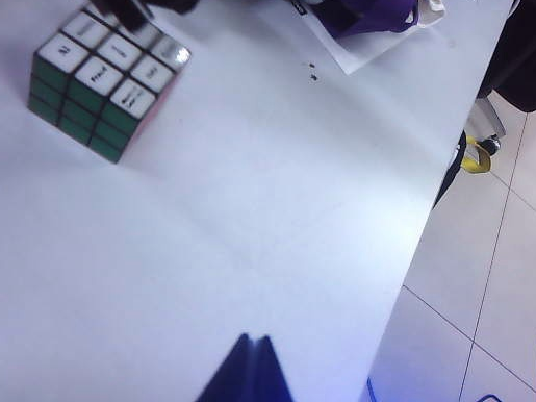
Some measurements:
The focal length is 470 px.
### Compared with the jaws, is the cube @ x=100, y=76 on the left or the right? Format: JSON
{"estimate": "left"}

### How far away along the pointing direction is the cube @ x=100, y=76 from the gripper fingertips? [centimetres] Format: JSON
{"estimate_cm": 15.6}

